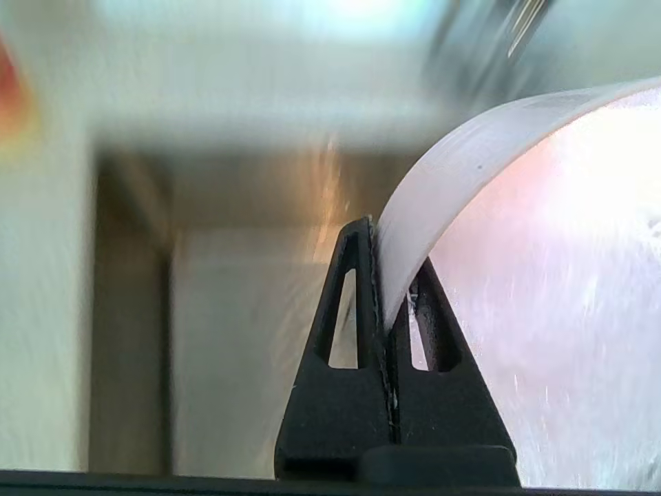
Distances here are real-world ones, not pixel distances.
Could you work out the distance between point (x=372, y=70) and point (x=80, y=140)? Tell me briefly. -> About 19.2cm apart.
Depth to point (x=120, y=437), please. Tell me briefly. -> The depth is 26.4cm.
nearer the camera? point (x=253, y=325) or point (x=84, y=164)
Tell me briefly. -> That's point (x=84, y=164).
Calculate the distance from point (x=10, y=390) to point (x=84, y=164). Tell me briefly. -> Estimated: 12.5cm.
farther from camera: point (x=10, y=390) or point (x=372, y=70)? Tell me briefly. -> It would be point (x=372, y=70).
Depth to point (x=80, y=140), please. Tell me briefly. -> Close to 25.4cm.
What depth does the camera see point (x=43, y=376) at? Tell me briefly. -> Close to 21.6cm.
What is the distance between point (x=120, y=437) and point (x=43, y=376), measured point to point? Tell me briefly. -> The distance is about 7.2cm.
